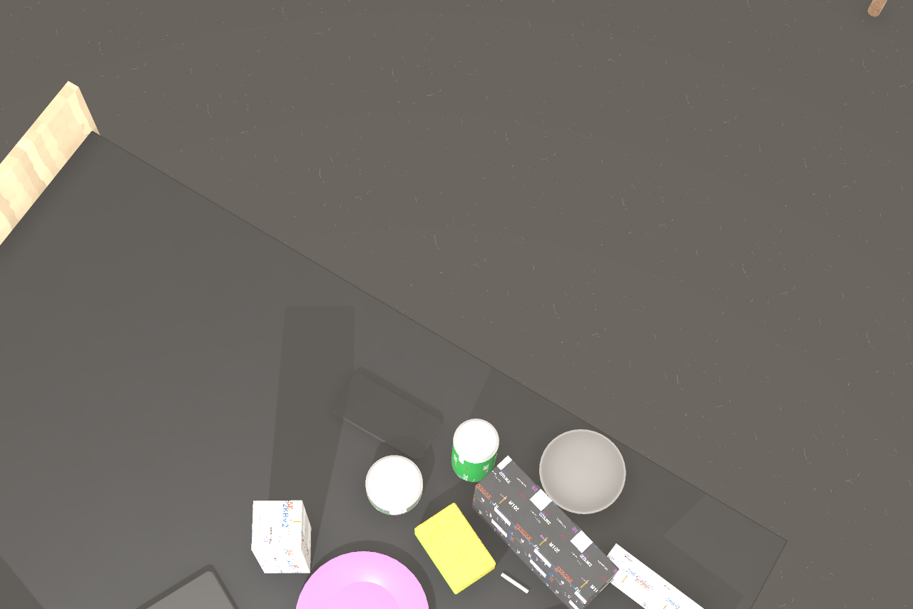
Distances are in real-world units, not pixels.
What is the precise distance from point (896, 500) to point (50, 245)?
67.15 inches

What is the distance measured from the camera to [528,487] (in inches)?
78.85

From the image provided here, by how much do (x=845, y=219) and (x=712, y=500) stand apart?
44.59 inches

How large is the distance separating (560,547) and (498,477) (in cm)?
12.9

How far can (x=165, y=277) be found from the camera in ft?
7.394

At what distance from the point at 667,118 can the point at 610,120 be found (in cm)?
12.7

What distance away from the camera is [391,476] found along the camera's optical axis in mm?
2115

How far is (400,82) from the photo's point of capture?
316.3 centimetres

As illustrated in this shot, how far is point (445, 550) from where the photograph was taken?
6.806ft

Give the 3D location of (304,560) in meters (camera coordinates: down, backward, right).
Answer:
(0.360, -2.006, -0.213)

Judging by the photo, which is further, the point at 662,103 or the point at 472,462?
the point at 662,103

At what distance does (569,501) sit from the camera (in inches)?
84.03

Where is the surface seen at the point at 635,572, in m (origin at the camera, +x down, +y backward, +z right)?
(0.389, -2.074, 0.260)

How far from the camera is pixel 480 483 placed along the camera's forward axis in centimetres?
200.3

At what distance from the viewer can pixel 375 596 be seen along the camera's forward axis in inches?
81.99

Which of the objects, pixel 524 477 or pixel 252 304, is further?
pixel 252 304

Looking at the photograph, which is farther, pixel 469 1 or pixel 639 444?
pixel 469 1

